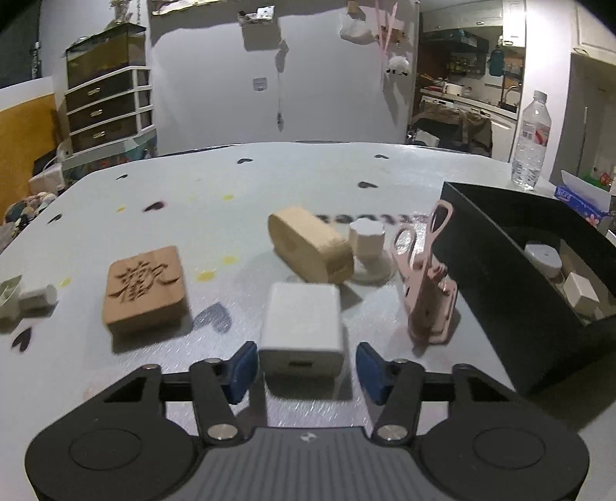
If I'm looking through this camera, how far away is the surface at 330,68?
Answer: Maybe 0.949m.
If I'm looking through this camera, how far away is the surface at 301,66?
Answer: Maybe 0.933m.
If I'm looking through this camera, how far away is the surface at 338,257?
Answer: Maybe 0.193m.
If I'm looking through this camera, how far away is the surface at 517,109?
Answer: Maybe 1.384m.
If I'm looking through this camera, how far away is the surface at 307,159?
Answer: Maybe 0.470m.
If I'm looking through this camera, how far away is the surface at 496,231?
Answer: Maybe 0.163m.
